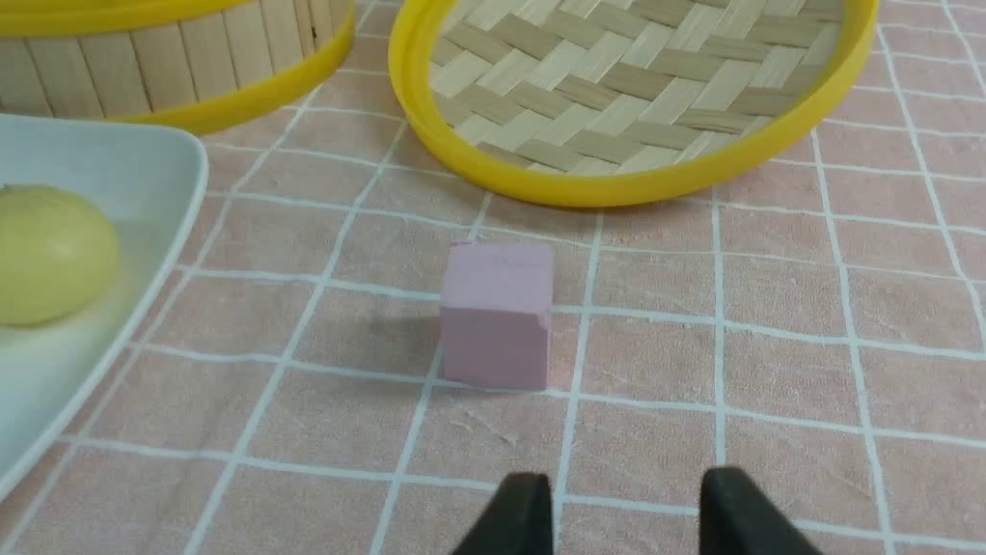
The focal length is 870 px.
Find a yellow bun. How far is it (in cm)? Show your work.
Position in the image: (30, 253)
Edges: (36, 184), (36, 326)
Size in the image = 326 − 184 = 142 px
Actual size ≈ 4.5 cm
Distance from the camera = focal length × actual size / size in the image = 870 × 4.5 / 142 = 27.6 cm
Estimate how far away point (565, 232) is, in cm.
35.4
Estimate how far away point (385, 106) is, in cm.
41.7
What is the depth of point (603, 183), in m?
0.350
